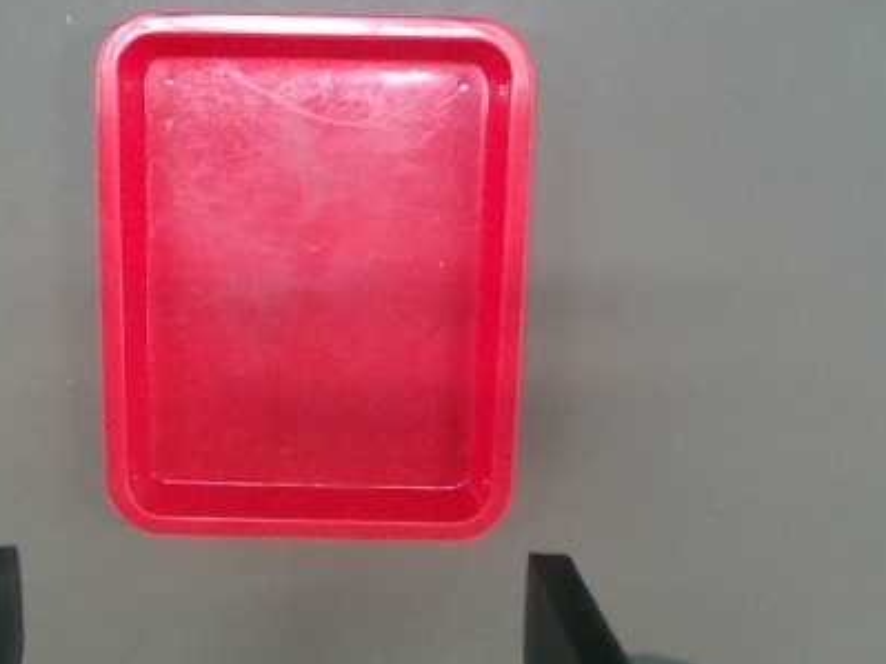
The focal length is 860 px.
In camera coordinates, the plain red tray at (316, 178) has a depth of five hundred fifty-seven millimetres.
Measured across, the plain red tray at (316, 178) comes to two hundred sixty-five millimetres.
